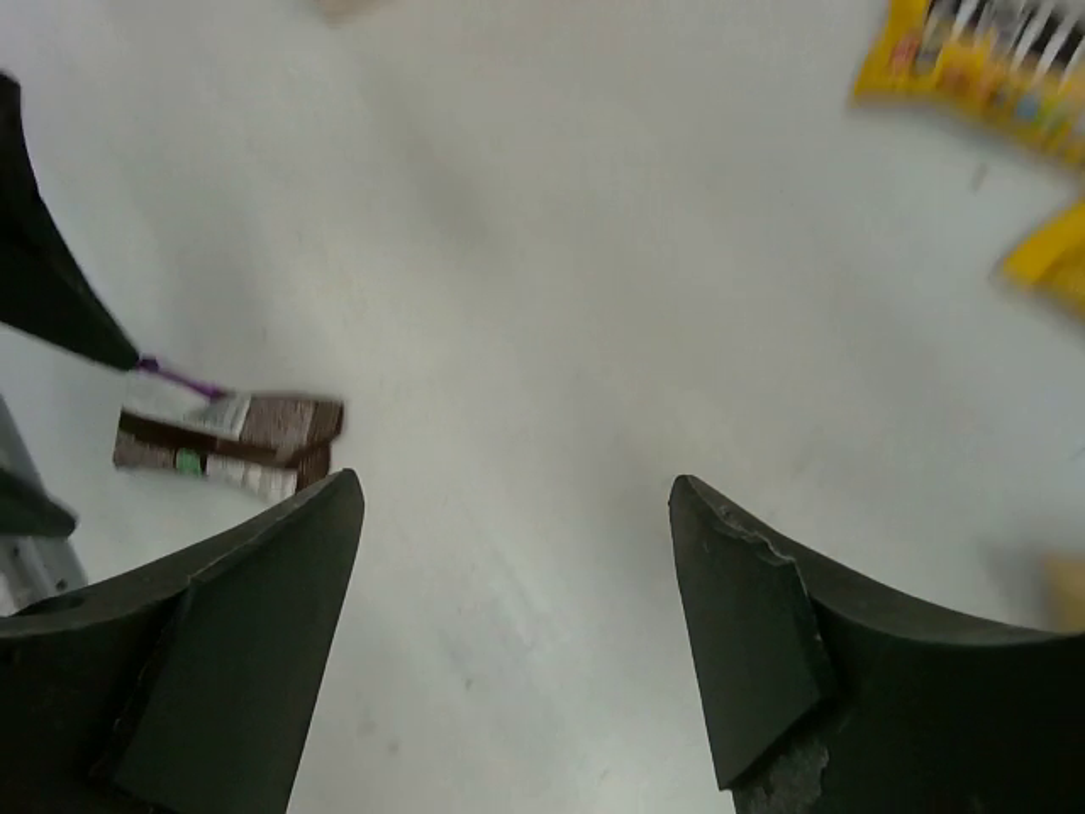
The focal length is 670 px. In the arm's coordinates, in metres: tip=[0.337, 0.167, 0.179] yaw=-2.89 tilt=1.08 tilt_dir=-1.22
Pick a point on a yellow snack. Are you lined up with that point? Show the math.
Yellow snack: pixel (1001, 60)
Where the gripper would land, going straight down: (593, 515)
Error right in the image ≈ 0.180 m
Error up in the image ≈ 0.192 m
Image right, in the arm's axes = (cos(yaw), sin(yaw)) = (cos(-2.89), sin(-2.89)) = (-0.969, -0.249)
Image up, in the arm's axes = (-sin(yaw), cos(yaw)) = (0.249, -0.969)
Move = error right × image right + error up × image up = 0.180 × (-0.969, -0.249) + 0.192 × (0.249, -0.969) = (-0.127, -0.231) m
Goal = tip + move = (0.337, 0.167) + (-0.127, -0.231) = (0.210, -0.064) m
Distance to move = √((-0.127)² + (-0.231)²) = 0.264 m
Lined up (within 0.02 m)? 0.264 ≥ 0.02, so no
